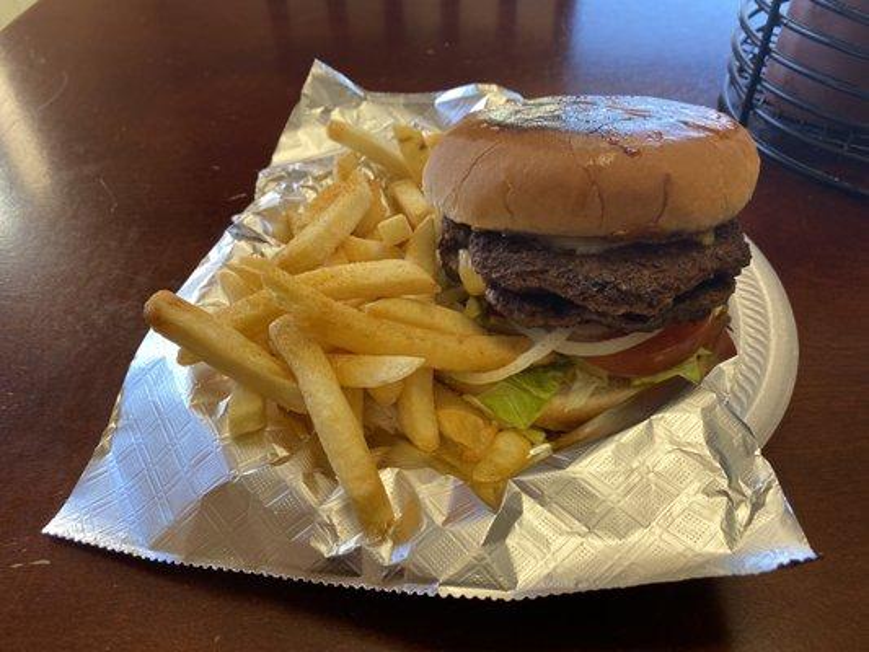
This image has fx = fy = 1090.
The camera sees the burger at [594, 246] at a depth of 38.2 cm.
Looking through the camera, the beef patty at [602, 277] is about 37.3 cm away.
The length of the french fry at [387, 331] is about 8.9 cm.
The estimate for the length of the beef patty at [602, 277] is 10.1 cm.
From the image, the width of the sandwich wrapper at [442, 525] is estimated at 23.2 cm.
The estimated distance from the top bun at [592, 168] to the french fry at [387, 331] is 9.0 cm.
